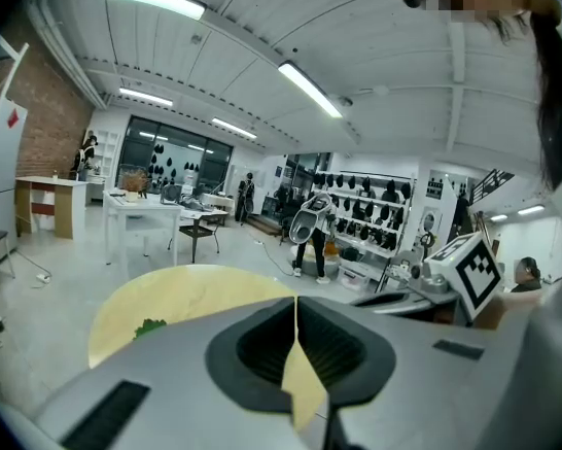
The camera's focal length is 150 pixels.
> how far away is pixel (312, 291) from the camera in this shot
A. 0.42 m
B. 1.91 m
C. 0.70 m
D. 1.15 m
B
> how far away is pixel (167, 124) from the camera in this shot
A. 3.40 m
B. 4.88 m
A
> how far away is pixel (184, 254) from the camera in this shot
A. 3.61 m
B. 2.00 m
B
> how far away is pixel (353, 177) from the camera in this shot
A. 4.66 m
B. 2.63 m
B
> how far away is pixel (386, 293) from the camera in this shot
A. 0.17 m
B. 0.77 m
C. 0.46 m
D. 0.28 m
A
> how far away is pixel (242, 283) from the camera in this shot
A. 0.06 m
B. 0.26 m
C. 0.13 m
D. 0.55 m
D
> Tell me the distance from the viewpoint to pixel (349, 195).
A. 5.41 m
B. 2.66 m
B
